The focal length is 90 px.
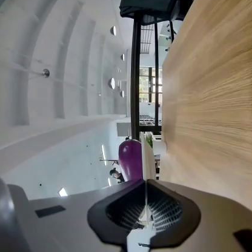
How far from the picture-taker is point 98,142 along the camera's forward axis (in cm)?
582.0

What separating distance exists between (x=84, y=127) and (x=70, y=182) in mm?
2707

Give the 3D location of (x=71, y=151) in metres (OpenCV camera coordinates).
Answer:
(-2.324, 0.990, 3.610)

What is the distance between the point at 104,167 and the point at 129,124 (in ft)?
11.12

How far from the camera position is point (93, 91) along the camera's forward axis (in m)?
5.46

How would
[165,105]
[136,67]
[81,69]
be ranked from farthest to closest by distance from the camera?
[81,69] > [136,67] > [165,105]

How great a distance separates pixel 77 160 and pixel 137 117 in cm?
421.7

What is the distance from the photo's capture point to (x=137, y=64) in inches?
29.97

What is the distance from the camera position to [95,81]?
5.61m

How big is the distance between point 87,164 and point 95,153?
1.09m

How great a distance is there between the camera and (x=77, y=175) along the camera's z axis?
3735 millimetres

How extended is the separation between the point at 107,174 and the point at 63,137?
5577mm

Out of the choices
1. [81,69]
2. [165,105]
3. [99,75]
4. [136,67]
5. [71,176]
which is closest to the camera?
[165,105]

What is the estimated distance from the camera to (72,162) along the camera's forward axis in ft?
11.68

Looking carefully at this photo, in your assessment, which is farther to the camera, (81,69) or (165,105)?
(81,69)

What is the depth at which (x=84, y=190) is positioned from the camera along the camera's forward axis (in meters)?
3.86

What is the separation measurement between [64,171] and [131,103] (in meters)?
3.76

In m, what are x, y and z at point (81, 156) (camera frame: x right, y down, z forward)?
(-2.203, 1.399, 4.249)

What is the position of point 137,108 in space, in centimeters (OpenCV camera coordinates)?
(9.8, -16.3, 82.3)

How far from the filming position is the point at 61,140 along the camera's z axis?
139.0 cm

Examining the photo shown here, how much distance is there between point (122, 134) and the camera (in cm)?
587.5

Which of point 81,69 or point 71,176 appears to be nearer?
point 71,176
